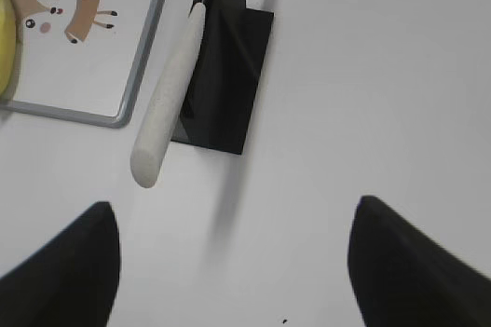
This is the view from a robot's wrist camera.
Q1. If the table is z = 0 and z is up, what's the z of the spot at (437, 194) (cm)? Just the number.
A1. 0

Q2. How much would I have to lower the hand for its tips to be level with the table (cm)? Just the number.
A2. 28

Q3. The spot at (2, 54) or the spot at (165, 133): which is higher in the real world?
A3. spot at (165, 133)

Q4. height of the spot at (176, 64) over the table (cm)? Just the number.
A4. 14

